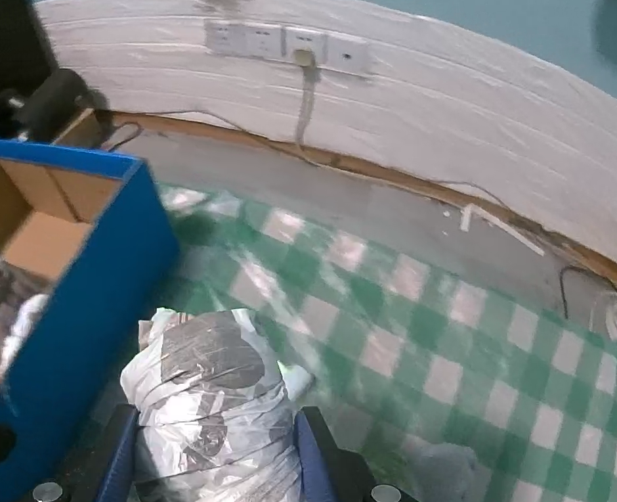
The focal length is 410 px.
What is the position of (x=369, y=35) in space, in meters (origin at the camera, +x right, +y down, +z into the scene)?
(0.133, -0.402, 0.680)

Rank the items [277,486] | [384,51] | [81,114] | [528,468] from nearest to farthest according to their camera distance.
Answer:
[277,486] < [528,468] < [384,51] < [81,114]

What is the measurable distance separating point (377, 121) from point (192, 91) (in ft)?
1.44

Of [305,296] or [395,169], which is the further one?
[395,169]

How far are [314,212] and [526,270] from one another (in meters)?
0.51

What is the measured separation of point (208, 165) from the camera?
949 millimetres

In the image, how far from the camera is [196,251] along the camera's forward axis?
13.45 inches

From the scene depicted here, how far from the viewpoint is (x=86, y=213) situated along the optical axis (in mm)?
354

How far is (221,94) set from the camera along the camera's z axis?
0.90m

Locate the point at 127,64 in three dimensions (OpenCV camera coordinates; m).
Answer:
(-0.422, -0.489, 0.875)

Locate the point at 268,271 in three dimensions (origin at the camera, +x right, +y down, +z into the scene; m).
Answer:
(-0.033, 0.017, 0.334)

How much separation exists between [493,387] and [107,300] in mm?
312

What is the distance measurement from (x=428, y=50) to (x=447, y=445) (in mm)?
658

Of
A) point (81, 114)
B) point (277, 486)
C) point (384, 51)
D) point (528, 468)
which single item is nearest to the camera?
point (277, 486)

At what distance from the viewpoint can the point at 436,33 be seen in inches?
24.84

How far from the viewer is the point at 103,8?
74.2cm

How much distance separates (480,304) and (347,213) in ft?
1.87

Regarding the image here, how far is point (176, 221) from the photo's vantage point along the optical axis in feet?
1.20

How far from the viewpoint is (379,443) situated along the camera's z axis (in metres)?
0.28

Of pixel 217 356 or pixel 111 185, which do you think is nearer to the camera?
pixel 217 356

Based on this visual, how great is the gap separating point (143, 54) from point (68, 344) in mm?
853

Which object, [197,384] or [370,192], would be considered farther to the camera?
[370,192]

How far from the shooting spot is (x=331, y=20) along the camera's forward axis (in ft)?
2.22
